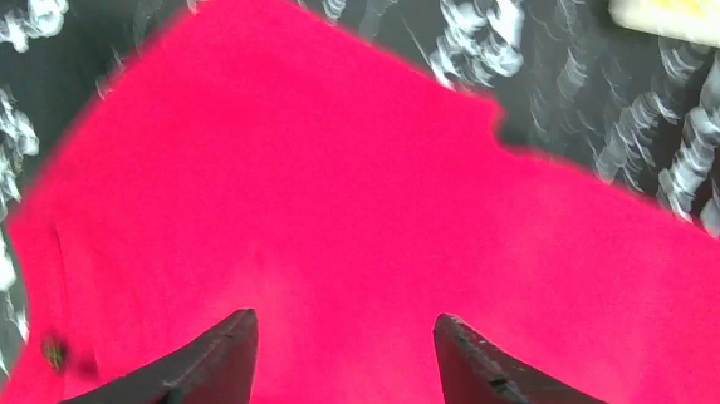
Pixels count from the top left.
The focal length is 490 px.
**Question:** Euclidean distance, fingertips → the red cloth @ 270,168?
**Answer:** About 0.189 metres from the red cloth @ 270,168.

